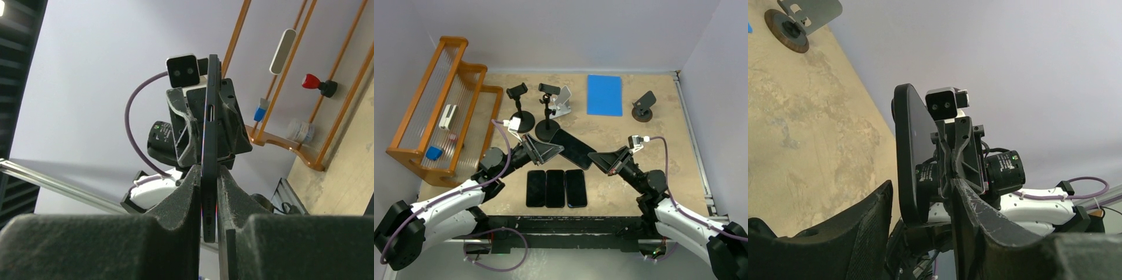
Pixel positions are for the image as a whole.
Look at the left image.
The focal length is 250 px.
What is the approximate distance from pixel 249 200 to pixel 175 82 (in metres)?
0.28

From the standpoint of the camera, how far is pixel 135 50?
0.81 m

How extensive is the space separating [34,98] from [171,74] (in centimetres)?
75.8

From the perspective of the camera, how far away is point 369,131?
1.345 feet

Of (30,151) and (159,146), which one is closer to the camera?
(159,146)

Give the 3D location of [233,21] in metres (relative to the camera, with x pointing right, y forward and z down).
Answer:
(0.138, 0.733, -0.347)

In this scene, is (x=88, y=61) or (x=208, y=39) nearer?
(x=208, y=39)

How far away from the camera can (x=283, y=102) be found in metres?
0.73

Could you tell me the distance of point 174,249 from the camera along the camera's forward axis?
0.04 meters

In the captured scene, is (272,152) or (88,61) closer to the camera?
(272,152)

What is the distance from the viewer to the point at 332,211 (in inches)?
17.31

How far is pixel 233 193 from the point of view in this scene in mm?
97

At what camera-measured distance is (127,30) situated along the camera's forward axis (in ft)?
2.64

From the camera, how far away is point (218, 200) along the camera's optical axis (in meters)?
0.09

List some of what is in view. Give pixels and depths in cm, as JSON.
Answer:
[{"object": "phone", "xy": [212, 134], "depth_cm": 13.7}]

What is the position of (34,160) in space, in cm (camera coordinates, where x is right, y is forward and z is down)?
(-54.3, 96.1, 7.3)

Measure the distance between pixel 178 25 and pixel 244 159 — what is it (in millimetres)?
461

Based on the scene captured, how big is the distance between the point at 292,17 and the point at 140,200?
0.64m
